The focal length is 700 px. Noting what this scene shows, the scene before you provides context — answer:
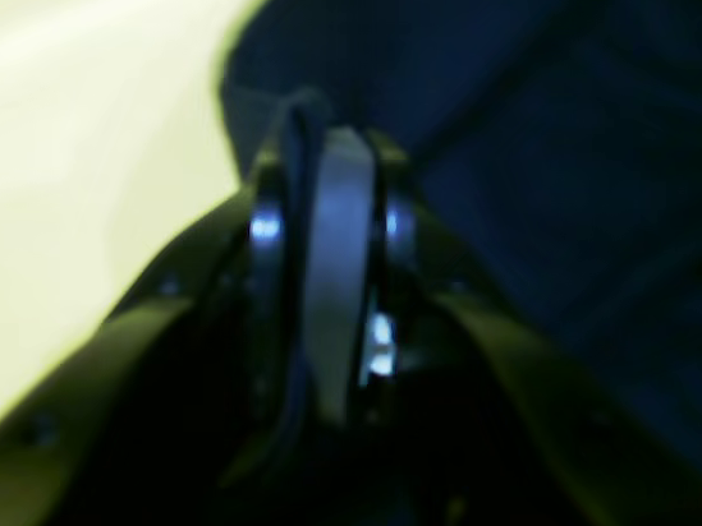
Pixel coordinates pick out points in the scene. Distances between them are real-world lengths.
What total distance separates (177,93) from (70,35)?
36mm

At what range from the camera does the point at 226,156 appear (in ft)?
0.72

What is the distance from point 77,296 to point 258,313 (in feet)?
0.38

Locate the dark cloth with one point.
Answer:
(639, 69)

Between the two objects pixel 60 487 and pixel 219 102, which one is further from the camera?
pixel 219 102

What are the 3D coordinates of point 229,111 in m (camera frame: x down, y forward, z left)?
(-0.050, 0.222, 0.040)

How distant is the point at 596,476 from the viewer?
0.06 meters

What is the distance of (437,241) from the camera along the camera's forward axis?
0.10 meters

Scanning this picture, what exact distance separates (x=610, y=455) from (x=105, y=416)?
1.86 inches

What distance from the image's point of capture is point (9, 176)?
190 millimetres

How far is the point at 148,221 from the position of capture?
0.674ft

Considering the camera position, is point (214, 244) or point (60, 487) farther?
point (214, 244)

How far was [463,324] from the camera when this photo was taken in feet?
0.27

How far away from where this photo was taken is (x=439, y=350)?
0.09 meters

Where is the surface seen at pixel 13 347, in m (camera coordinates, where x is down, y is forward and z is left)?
(0.023, 0.183, 0.090)

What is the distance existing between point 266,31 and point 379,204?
0.15 meters

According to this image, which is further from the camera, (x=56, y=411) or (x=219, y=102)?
(x=219, y=102)

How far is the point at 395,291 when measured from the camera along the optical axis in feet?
0.32
